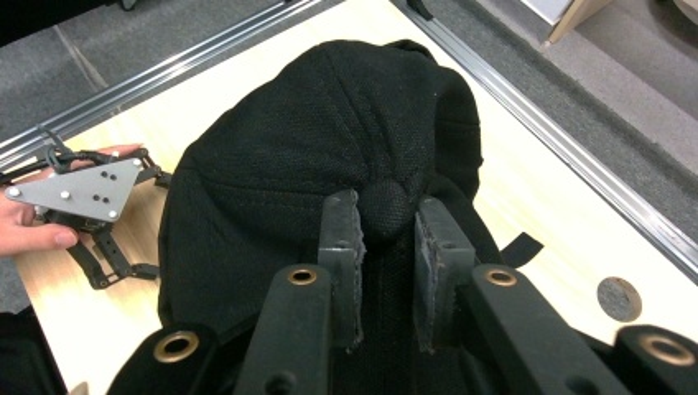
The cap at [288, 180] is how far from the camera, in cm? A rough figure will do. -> The depth is 13 cm.
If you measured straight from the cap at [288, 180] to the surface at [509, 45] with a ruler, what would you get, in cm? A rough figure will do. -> Roughly 151 cm in a straight line.
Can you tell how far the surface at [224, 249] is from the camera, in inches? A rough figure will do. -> About 5 in.
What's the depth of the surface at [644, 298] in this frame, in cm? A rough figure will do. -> I'd say 40 cm.
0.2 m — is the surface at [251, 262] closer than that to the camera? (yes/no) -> Yes.
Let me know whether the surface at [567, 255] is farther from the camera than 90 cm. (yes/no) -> No.
